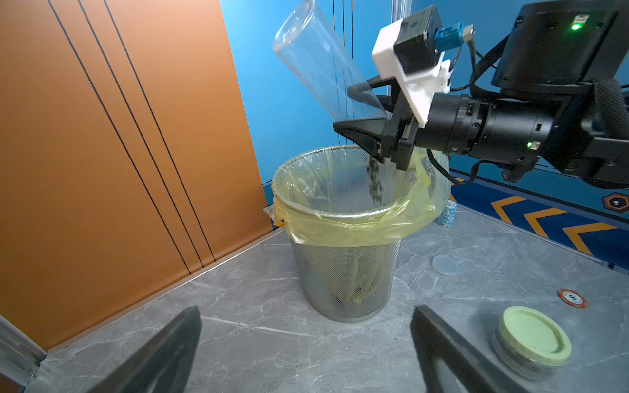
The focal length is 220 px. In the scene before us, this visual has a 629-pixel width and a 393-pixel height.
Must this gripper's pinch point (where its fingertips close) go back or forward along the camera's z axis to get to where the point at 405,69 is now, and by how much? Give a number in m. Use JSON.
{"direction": "forward", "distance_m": 0.092}

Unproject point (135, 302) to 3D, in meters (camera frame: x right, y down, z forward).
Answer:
(-0.462, 0.276, 0.588)

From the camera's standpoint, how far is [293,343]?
17.32 inches

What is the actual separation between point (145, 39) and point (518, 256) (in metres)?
0.95

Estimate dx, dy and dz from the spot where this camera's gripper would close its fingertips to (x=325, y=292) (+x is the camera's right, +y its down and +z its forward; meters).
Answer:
(0.033, 0.133, 0.337)

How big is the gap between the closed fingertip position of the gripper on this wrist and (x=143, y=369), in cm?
5.7

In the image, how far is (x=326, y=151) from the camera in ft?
1.70

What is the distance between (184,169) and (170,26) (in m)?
0.28

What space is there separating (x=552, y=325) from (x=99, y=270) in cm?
89.8

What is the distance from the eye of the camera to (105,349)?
0.47 m

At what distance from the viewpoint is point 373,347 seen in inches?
16.43

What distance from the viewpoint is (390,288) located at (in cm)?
48.1

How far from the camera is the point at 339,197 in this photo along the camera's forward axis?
0.55 m

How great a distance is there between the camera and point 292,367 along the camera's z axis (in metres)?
0.41

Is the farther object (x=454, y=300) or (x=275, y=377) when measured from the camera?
(x=454, y=300)

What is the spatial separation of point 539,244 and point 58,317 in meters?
1.18

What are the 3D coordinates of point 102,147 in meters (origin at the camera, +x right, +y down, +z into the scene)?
(-0.416, -0.087, 0.445)

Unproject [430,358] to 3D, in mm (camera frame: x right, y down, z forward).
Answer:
(46, 59, 83)

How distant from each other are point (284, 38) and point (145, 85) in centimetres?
39.6

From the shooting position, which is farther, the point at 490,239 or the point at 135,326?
the point at 490,239

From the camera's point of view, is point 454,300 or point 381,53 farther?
point 454,300

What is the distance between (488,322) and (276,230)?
57.7cm

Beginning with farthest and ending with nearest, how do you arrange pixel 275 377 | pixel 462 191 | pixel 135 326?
1. pixel 462 191
2. pixel 135 326
3. pixel 275 377

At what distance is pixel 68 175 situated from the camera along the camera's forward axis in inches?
16.95

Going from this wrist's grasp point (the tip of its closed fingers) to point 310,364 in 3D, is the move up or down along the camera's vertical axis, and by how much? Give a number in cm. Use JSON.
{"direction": "down", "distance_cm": 24.8}

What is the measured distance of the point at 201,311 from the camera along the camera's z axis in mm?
522

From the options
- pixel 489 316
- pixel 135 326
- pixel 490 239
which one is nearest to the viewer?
pixel 489 316
